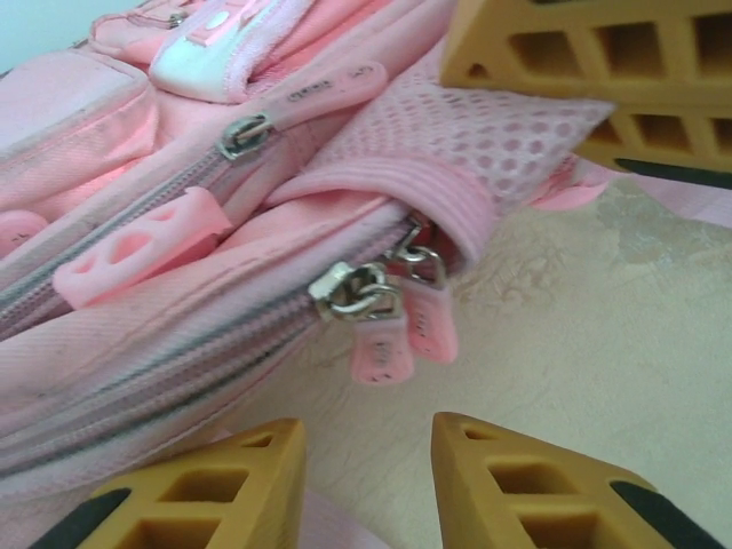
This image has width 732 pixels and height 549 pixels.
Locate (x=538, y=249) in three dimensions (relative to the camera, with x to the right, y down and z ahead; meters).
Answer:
(0.104, -0.013, 0.262)

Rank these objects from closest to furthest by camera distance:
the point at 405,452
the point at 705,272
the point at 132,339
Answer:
the point at 132,339
the point at 405,452
the point at 705,272

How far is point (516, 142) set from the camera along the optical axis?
0.231 ft

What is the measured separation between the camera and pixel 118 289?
0.07 metres

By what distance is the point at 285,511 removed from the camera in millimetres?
75

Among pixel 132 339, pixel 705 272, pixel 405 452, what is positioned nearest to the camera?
pixel 132 339

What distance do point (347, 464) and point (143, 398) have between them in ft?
0.51

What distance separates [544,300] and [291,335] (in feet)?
0.67

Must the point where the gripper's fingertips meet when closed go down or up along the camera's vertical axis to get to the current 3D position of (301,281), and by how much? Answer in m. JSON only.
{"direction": "up", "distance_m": 0.033}

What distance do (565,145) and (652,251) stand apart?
0.23 m

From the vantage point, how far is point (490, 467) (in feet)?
0.23

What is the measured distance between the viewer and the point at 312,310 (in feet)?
0.24

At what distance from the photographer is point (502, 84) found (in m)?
0.08

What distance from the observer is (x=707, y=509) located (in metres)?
0.19

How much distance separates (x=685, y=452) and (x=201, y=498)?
0.723 feet

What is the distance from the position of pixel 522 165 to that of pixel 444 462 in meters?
0.05

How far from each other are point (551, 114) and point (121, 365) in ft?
0.25

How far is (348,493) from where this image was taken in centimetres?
19.9

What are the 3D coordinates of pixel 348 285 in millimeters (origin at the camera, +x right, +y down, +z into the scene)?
(-2, 2, 71)

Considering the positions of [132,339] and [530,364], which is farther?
[530,364]

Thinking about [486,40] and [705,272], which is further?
[705,272]

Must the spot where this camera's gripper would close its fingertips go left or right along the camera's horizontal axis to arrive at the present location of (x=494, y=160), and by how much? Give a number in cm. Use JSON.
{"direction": "right", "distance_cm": 2.0}

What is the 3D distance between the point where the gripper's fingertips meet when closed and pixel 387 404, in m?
0.13

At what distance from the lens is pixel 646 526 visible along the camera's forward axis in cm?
5.4

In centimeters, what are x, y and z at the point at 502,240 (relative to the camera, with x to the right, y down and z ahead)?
(8.5, -1.8, 26.7)

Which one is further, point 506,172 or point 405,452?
point 405,452

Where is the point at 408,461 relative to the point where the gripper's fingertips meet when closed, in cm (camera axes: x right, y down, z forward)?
(2.1, 5.3, 11.1)
